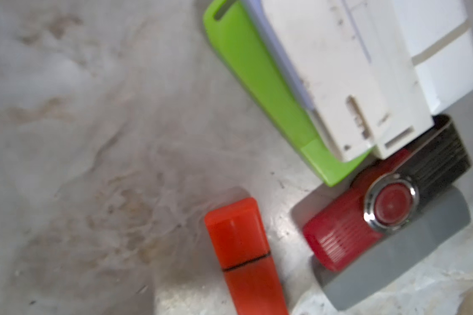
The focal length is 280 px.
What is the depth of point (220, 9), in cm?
6.7
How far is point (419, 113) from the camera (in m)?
0.079
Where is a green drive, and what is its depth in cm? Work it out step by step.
Position in the image: (249, 71)
Opposite edges: (210, 3), (349, 172)
Size in pixels = sqrt((349 - 210)**2 + (172 - 3)**2) = 219 px
Physical size ~ 5.5 cm
Distance from the camera = focal length * physical size / size in pixels = 280 * 5.5 / 219 = 7.0 cm
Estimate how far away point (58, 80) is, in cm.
7.1
